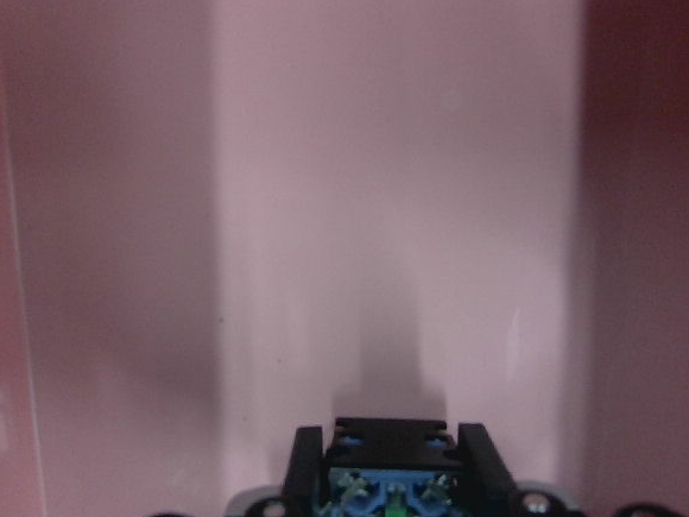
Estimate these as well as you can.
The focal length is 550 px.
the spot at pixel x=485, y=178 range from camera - 15.0cm.
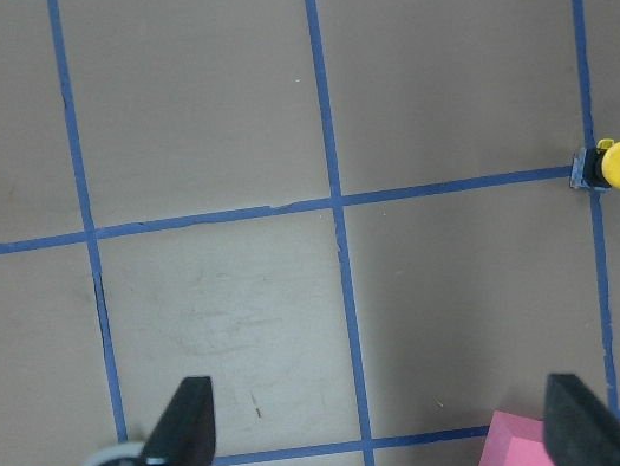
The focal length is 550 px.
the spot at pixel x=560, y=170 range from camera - 50.4cm.
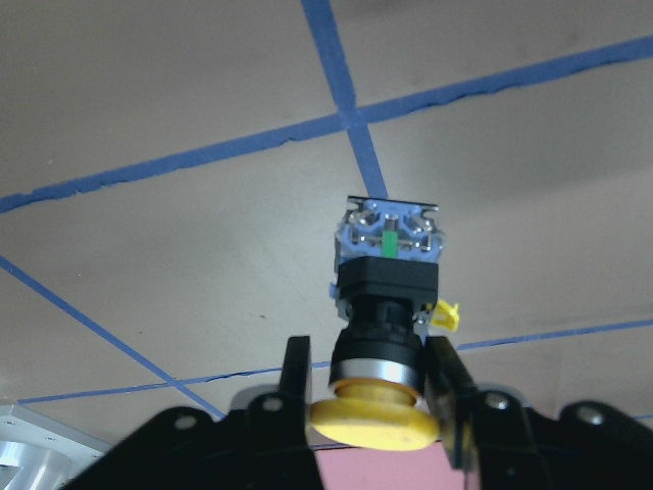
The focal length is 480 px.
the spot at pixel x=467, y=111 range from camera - 18.6cm.
